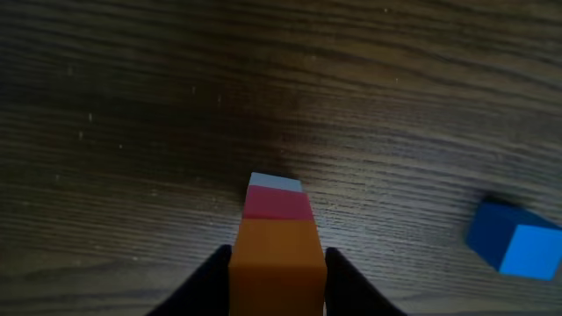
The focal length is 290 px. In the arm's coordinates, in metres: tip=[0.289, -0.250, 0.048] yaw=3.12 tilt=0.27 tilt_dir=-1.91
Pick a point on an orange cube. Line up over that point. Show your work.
Orange cube: pixel (277, 276)
Where the gripper would land: (275, 263)
Offset right in the image ~ 0.000 m
Offset up in the image ~ 0.007 m, ignoring height (the point only appears below the landing spot because of the viewpoint)
Image right, in the arm's axes = (cos(yaw), sin(yaw)) = (cos(3.12), sin(3.12)) = (-1.000, 0.022)
Image up, in the arm's axes = (-sin(yaw), cos(yaw)) = (-0.022, -1.000)
Move = offset right * image right + offset up * image up = 0.000 * (-1.000, 0.022) + 0.007 * (-0.022, -1.000) = (0.000, -0.007) m
Target = tip + move = (0.289, -0.250) + (0.000, -0.007) = (0.289, -0.257) m
Distance to move = sqrt(0.000**2 + (-0.007)**2) = 0.007 m
Lined up to begin with (within 0.02 m)? 0.007 < 0.02, so yes
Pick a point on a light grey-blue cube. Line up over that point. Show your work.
Light grey-blue cube: pixel (276, 183)
Where the gripper would land: (275, 263)
Offset right in the image ~ 0.001 m
Offset up in the image ~ 0.014 m
Image right, in the arm's axes = (cos(yaw), sin(yaw)) = (cos(3.12), sin(3.12)) = (-1.000, 0.022)
Image up, in the arm's axes = (-sin(yaw), cos(yaw)) = (-0.022, -1.000)
Move = offset right * image right + offset up * image up = 0.001 * (-1.000, 0.022) + 0.014 * (-0.022, -1.000) = (-0.001, -0.014) m
Target = tip + move = (0.289, -0.250) + (-0.001, -0.014) = (0.288, -0.264) m
Distance to move = sqrt((-0.001)**2 + (-0.014)**2) = 0.014 m
Lined up to begin with (within 0.02 m)? 0.014 < 0.02, so yes
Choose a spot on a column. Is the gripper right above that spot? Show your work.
Column: pixel (278, 254)
Where the gripper would land: (275, 263)
Offset right in the image ~ 0.001 m
Offset up in the image ~ 0.010 m
Image right, in the arm's axes = (cos(yaw), sin(yaw)) = (cos(3.12), sin(3.12)) = (-1.000, 0.022)
Image up, in the arm's axes = (-sin(yaw), cos(yaw)) = (-0.022, -1.000)
Move = offset right * image right + offset up * image up = 0.001 * (-1.000, 0.022) + 0.010 * (-0.022, -1.000) = (-0.001, -0.010) m
Target = tip + move = (0.289, -0.250) + (-0.001, -0.010) = (0.288, -0.260) m
Distance to move = sqrt((-0.001)**2 + (-0.010)**2) = 0.010 m
Lined up (within 0.02 m)? 0.010 < 0.02, so yes
